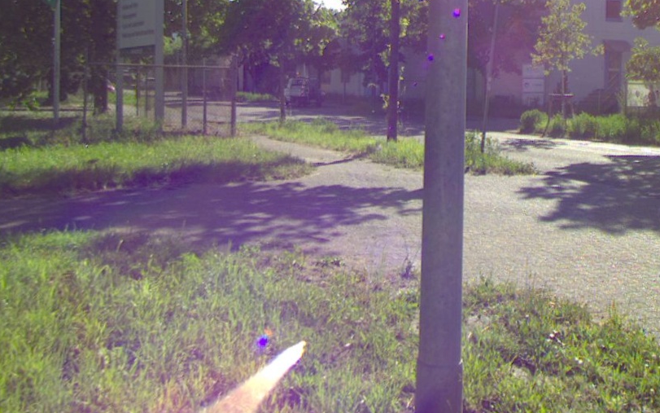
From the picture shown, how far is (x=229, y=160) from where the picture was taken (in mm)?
11589

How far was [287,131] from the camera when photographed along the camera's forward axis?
2109 centimetres

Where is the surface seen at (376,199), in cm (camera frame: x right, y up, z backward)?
(58, 9, -998)

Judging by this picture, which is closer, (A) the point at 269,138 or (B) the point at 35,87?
(A) the point at 269,138

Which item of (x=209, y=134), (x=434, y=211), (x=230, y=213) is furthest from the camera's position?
(x=209, y=134)

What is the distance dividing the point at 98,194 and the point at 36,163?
6.06 feet

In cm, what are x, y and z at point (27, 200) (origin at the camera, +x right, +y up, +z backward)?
(-310, 9, -869)

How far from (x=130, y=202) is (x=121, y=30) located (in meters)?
10.9

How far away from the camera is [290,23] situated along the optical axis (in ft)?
74.1

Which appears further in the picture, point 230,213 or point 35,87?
point 35,87

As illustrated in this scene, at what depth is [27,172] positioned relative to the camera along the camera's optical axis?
9.58m

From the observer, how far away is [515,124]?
95.2 ft

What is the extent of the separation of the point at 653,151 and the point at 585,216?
9.74 metres

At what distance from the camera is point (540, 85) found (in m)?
37.8

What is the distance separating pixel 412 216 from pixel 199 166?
345 centimetres

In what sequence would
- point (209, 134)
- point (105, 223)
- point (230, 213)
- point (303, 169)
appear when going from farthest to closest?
point (209, 134) > point (303, 169) > point (230, 213) > point (105, 223)

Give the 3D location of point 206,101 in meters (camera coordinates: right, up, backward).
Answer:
(-2.85, 2.36, -18.93)

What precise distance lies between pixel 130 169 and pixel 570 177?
7.04 metres

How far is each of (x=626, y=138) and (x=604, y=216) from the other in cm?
1479

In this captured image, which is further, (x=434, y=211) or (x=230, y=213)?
(x=434, y=211)

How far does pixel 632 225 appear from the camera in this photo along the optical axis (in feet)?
28.3

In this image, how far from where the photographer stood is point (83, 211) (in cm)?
811

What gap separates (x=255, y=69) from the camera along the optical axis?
72.7 m
